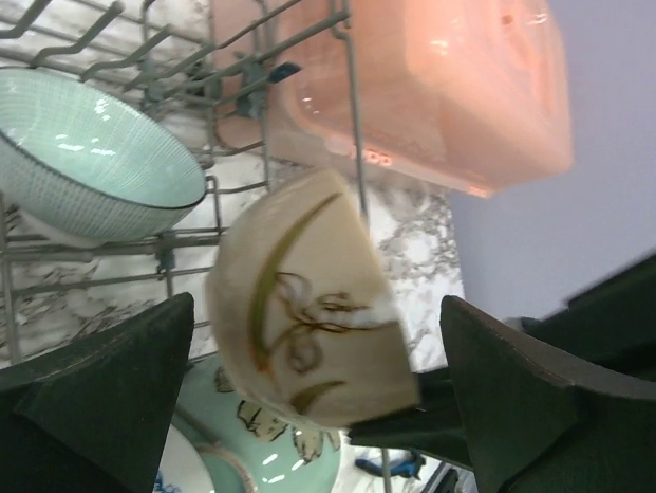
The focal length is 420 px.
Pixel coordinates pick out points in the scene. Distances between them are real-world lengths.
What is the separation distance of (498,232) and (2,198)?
2.278 ft

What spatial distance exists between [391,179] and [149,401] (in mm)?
435

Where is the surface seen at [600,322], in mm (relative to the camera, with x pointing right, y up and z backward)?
(90, -25, -133)

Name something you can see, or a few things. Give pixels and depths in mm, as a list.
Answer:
- beige bowl (311, 310): 138 mm

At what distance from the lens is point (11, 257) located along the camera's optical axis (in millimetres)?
247

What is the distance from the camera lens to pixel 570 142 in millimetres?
498

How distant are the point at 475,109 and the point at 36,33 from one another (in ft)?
0.992

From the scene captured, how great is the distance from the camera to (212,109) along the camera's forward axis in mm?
334

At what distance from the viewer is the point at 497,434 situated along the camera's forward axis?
0.096 meters

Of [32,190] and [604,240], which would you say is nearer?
[32,190]

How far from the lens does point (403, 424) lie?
147 millimetres

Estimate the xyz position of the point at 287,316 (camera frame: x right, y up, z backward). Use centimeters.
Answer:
(-1.4, -2.4, -14.0)

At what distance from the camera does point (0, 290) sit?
0.794 feet

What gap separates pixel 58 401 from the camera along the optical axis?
0.254 ft

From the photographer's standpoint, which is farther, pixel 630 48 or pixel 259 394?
pixel 630 48

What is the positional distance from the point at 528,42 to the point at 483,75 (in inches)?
6.17

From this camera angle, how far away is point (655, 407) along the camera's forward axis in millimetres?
48
